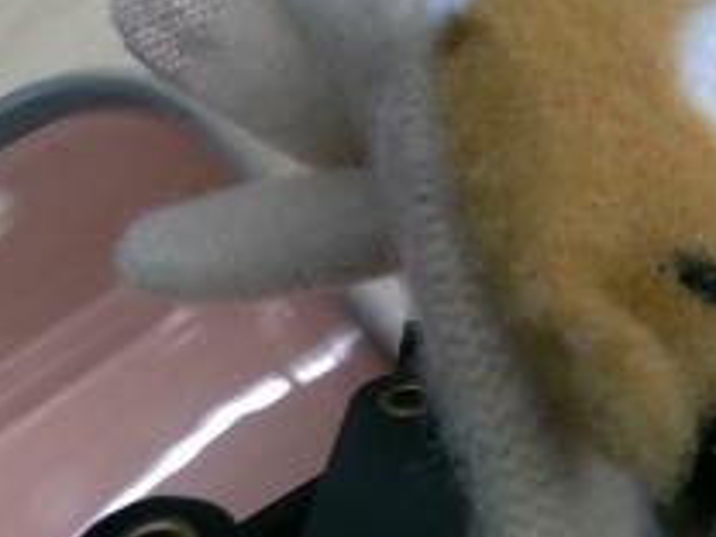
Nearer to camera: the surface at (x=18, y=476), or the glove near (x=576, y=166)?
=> The glove near (x=576, y=166)
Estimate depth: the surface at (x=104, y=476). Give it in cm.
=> Approximately 25 cm
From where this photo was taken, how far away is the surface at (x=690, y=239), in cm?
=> Approximately 6 cm
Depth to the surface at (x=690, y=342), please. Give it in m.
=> Approximately 0.06 m
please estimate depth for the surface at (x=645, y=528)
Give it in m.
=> Approximately 0.07 m
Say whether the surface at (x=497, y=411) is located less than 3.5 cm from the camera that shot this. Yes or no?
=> No
